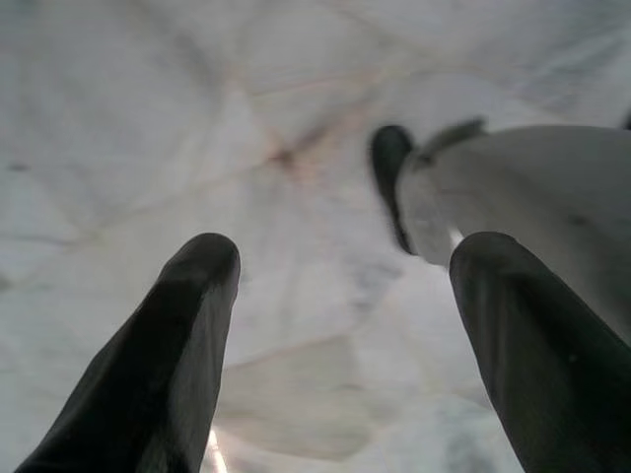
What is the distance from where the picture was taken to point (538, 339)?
0.219ft

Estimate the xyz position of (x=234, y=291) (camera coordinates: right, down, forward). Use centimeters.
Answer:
(-2.1, 1.3, 10.0)

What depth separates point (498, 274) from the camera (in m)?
0.080

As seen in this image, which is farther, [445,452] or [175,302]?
[445,452]

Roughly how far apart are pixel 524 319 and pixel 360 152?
0.504 metres

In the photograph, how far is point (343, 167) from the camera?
0.563m

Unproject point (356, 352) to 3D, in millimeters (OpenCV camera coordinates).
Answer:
(61, 182, 642)

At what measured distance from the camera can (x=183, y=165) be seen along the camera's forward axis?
0.580 m

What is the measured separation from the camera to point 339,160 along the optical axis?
560 millimetres

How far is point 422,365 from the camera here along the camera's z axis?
25.39 inches

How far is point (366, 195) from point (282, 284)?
0.188 m

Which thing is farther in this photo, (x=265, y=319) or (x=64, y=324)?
(x=64, y=324)

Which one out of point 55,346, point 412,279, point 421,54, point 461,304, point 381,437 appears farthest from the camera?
point 55,346

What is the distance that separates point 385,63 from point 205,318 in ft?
1.719

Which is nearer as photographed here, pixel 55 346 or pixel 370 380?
pixel 370 380

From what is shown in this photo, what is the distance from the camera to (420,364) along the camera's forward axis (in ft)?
2.116

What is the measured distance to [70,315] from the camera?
0.766 metres

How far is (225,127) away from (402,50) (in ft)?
0.852

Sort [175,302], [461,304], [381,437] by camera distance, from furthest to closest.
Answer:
1. [381,437]
2. [461,304]
3. [175,302]

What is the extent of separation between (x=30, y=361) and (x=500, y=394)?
973mm

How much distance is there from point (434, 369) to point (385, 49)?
19.08 inches

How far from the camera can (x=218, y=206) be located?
0.592 metres

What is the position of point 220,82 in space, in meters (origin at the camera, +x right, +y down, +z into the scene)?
(-0.135, -0.215, 0.543)
